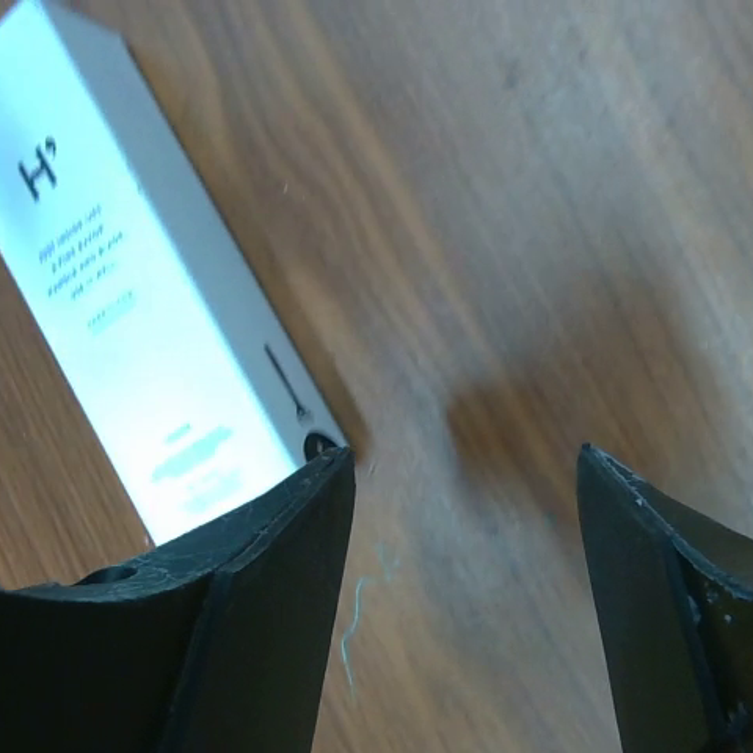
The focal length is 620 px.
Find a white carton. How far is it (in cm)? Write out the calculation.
Position in the image: (176, 353)
Endpoints: (30, 308), (213, 208)
Size in the image = √((213 − 30)² + (308 − 208)²) = 209 px
Actual size ≈ 6.4 cm
Distance = focal length × actual size / size in the image = 620 × 6.4 / 209 = 19.0 cm
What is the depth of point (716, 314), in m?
0.173
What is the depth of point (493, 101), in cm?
18.2
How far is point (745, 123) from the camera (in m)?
0.166
